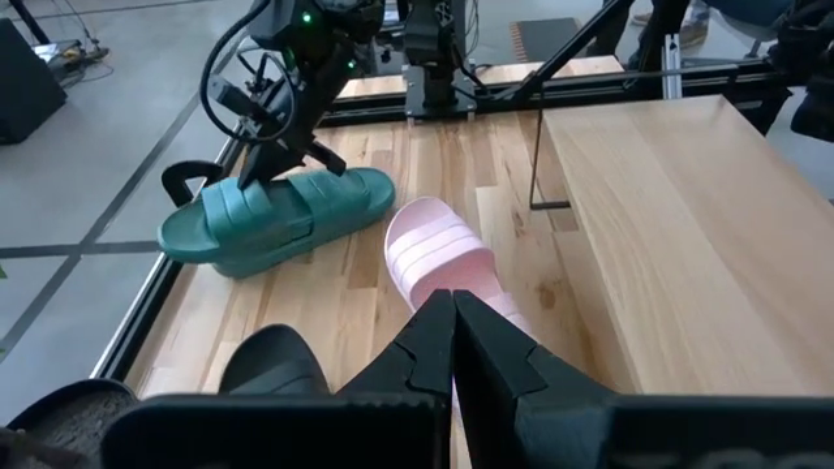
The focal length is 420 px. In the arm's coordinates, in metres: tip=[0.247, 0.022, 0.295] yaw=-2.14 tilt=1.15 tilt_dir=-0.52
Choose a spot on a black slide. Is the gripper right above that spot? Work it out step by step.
Black slide: at (274, 366)
Going straight down, the gripper lands: below the picture
Error right in the picture: about -0.162 m
Error up in the picture: about 0.116 m
Picture right, in the arm's axes = (cos(yaw), sin(yaw)) = (cos(-2.14), sin(-2.14)) = (-0.539, -0.842)
Picture up, in the arm's axes = (-sin(yaw), cos(yaw)) = (0.842, -0.539)
Move = error right * picture right + error up * picture up = -0.162 * (-0.539, -0.842) + 0.116 * (0.842, -0.539) = (0.185, 0.074) m
Target = tip + move = (0.247, 0.022) + (0.185, 0.074) = (0.432, 0.096) m
Length of the move = sqrt(0.185^2 + 0.074^2) = 0.199 m
Lined up (within 0.02 m)? 0.199 >= 0.02, so no
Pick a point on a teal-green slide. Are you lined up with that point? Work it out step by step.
Teal-green slide: at (244, 228)
Going straight down, the gripper lands: below the picture
Error right in the picture: about -0.243 m
Error up in the picture: about 0.297 m
Picture right, in the arm's axes = (cos(yaw), sin(yaw)) = (cos(-2.14), sin(-2.14)) = (-0.539, -0.842)
Picture up, in the arm's axes = (-sin(yaw), cos(yaw)) = (0.842, -0.539)
Move = error right * picture right + error up * picture up = -0.243 * (-0.539, -0.842) + 0.297 * (0.842, -0.539) = (0.381, 0.045) m
Target = tip + move = (0.247, 0.022) + (0.381, 0.045) = (0.628, 0.067) m
Length of the move = sqrt(0.381^2 + 0.045^2) = 0.384 m
Lined up (within 0.02 m)? 0.384 >= 0.02, so no
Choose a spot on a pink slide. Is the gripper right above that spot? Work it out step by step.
Pink slide: at (438, 255)
Going straight down, the gripper lands: below the picture
Error right in the picture: about -0.017 m
Error up in the picture: about 0.223 m
Picture right, in the arm's axes = (cos(yaw), sin(yaw)) = (cos(-2.14), sin(-2.14)) = (-0.539, -0.842)
Picture up, in the arm's axes = (-sin(yaw), cos(yaw)) = (0.842, -0.539)
Move = error right * picture right + error up * picture up = -0.017 * (-0.539, -0.842) + 0.223 * (0.842, -0.539) = (0.197, -0.106) m
Target = tip + move = (0.247, 0.022) + (0.197, -0.106) = (0.444, -0.084) m
Length of the move = sqrt(0.197^2 + (-0.106)^2) = 0.224 m
Lined up (within 0.02 m)? 0.224 >= 0.02, so no
